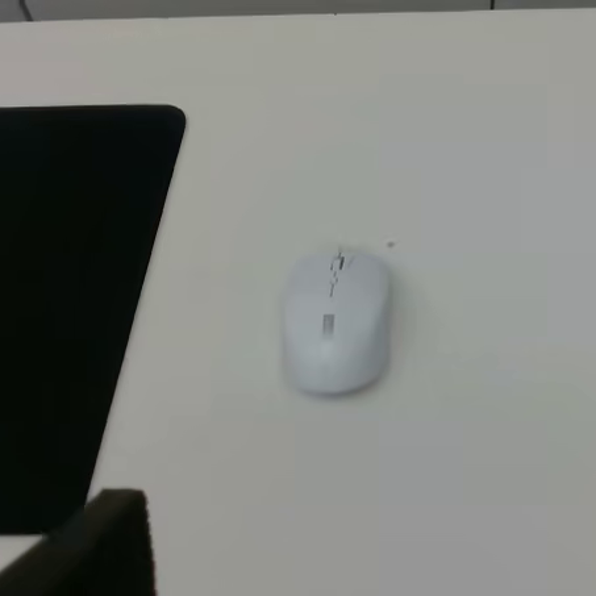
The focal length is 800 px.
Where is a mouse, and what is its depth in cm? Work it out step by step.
Location: (336, 299)
Opposite edges: (336, 251), (336, 394)
Size in pixels = 394 − 251 = 143 px
True size ≈ 8.3 cm
Depth = focal length × true size / size in pixels = 800 × 8.3 / 143 = 46.4 cm
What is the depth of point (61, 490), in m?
0.41
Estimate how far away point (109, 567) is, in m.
0.10
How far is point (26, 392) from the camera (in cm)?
44.0
